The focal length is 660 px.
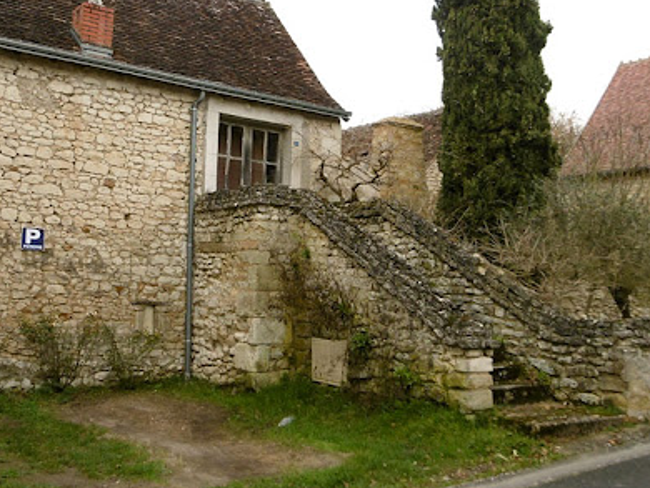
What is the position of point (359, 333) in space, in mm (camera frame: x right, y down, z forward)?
(408, 1097, 8223)

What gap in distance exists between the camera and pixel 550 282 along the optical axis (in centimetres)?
1076

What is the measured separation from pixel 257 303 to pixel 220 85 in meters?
3.68

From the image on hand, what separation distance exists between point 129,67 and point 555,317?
6882mm

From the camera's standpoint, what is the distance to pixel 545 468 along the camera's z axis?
639 cm

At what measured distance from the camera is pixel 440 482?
19.5 feet

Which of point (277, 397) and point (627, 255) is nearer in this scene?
point (277, 397)

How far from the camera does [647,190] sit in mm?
11545

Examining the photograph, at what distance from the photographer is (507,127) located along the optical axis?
1254 cm

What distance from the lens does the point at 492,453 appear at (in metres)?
6.55

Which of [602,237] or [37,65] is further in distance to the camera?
[602,237]

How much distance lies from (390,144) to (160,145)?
26.5 feet

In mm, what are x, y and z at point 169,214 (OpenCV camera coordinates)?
(-2445, -475, 10180)

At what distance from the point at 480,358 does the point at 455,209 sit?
6.02 meters

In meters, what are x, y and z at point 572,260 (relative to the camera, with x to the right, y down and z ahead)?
(3.87, 0.24, 10.64)

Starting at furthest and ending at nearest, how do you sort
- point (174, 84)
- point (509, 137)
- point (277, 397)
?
point (509, 137), point (174, 84), point (277, 397)

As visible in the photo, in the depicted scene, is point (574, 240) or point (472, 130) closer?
point (574, 240)

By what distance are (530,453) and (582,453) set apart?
588 millimetres

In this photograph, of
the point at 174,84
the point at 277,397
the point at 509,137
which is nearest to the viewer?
the point at 277,397

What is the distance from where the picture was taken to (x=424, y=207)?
48.8 ft

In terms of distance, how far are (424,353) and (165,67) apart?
6.00 meters

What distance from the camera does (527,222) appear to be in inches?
463

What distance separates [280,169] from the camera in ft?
38.5
